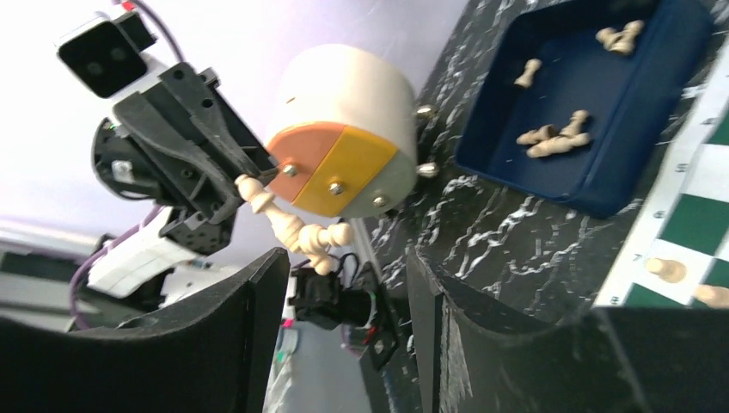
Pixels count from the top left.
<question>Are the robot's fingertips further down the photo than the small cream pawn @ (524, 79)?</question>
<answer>Yes.</answer>
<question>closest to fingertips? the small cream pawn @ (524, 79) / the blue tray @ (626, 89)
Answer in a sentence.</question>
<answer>That's the blue tray.</answer>
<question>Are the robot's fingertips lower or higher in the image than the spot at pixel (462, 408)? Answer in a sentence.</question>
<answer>In the image, the robot's fingertips appear higher than the spot at pixel (462, 408).</answer>
